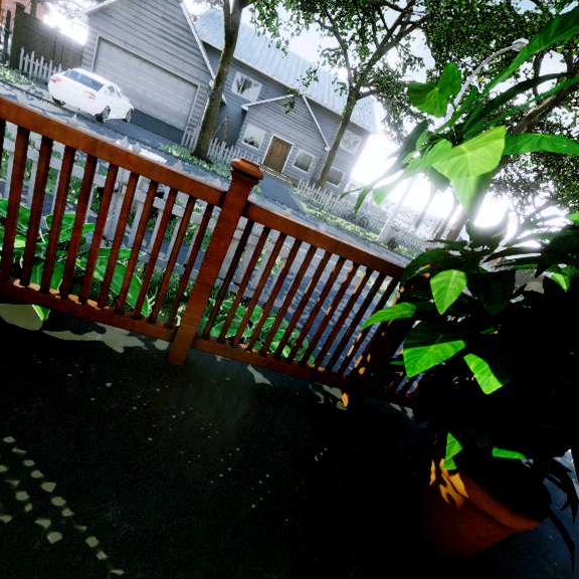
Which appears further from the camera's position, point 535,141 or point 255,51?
point 255,51

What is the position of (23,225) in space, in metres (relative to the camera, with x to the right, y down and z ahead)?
(-1.63, -0.39, 1.97)

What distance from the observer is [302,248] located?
324 inches

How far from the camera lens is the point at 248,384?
1823 millimetres

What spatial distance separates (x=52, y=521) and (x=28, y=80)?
18.6 meters

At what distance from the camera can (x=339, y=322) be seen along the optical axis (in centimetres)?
178

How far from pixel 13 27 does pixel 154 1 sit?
20.4ft

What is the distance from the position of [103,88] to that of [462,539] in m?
15.8

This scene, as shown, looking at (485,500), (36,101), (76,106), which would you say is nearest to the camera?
(485,500)

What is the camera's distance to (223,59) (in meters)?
13.0

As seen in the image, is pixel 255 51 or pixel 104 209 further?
pixel 255 51

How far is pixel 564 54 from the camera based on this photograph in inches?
571

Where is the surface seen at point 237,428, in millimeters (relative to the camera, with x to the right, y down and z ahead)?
(-243, 652, 1519)

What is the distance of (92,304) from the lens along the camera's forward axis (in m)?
1.57

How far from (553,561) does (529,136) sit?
2022 mm

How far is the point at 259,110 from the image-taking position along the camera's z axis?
22312mm

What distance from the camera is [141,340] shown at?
177cm

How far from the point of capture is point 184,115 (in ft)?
58.1

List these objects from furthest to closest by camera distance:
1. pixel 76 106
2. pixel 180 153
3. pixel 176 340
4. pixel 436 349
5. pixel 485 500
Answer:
pixel 180 153, pixel 76 106, pixel 176 340, pixel 485 500, pixel 436 349

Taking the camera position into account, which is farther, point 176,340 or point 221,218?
point 176,340

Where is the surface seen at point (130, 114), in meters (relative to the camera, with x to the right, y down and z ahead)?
(-7.47, -8.22, 14.97)

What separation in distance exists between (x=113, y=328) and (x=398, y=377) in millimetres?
1696

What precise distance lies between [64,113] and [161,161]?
9.94 metres
